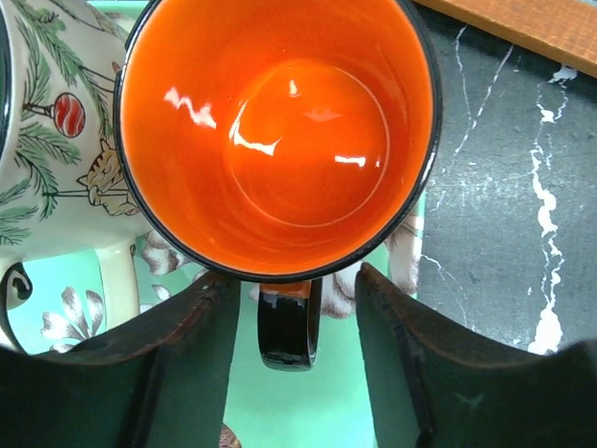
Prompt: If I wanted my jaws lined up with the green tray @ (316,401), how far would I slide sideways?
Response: Right: 0.3 inches

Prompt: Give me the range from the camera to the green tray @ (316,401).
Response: Around 7.8 inches

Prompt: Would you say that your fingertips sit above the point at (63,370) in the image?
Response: Yes

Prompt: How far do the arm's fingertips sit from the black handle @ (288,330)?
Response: Around 1.2 inches

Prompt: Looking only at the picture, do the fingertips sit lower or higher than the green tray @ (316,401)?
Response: Higher

